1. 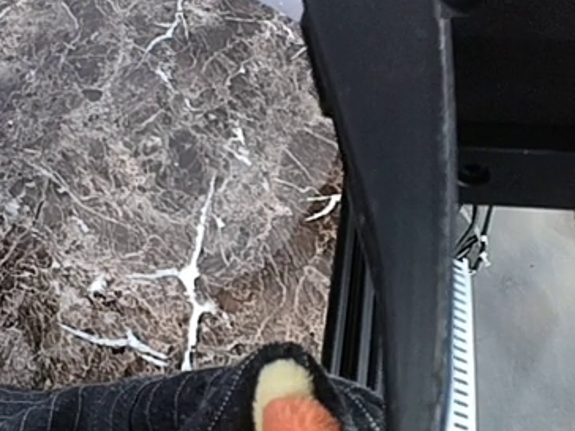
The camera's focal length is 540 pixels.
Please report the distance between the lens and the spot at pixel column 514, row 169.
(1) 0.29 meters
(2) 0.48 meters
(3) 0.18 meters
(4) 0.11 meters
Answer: 4
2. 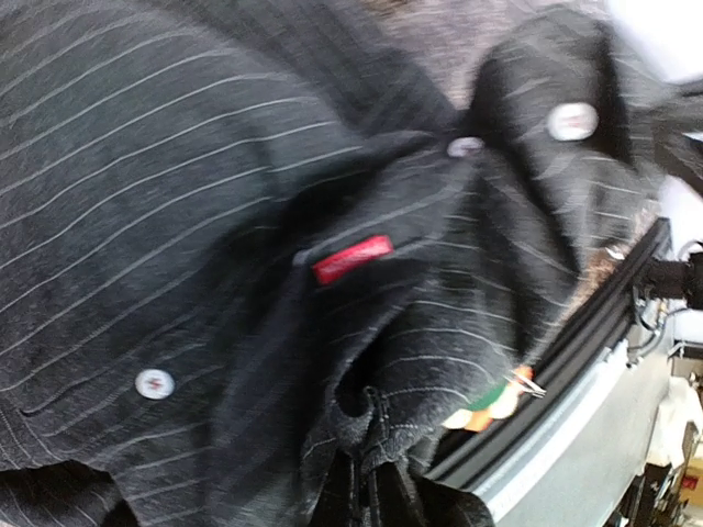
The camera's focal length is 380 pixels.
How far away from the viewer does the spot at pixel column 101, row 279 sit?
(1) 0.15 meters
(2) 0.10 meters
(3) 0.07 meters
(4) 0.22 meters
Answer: 2
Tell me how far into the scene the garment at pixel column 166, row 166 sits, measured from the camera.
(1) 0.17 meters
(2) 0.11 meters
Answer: 2
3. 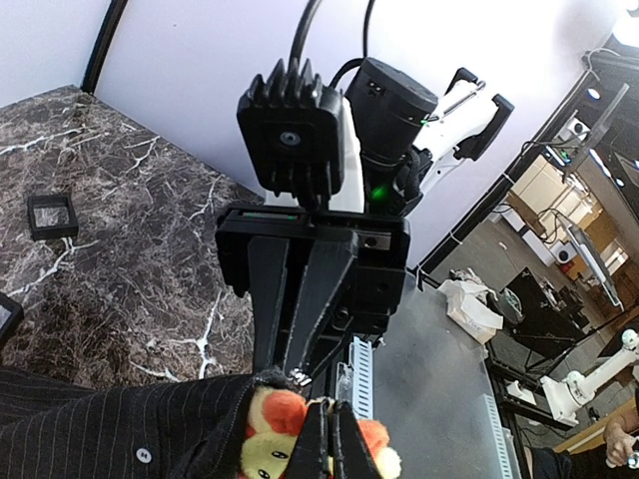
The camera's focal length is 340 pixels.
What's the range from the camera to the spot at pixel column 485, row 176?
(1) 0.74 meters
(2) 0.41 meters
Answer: 1
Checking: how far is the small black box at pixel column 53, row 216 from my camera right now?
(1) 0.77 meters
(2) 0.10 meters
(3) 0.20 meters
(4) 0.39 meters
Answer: 4
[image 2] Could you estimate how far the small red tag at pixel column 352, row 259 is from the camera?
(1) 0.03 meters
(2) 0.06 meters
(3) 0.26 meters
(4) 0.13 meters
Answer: 4
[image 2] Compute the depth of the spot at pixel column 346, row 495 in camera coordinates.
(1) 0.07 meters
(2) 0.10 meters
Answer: 1
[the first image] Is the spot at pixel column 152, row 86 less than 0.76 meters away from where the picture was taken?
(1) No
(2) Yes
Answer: 2
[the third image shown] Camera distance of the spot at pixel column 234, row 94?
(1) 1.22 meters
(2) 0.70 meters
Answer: 2
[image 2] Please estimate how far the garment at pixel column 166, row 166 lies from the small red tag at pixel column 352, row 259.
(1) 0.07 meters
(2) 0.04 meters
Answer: 1
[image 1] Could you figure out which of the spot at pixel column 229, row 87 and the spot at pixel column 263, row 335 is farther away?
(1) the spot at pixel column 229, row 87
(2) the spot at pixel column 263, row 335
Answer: 1
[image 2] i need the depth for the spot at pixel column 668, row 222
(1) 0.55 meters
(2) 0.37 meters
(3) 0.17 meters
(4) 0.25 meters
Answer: 1
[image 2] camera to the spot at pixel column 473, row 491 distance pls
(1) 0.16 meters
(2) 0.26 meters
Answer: 2
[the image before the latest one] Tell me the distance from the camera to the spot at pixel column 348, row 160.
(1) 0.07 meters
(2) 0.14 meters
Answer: 2
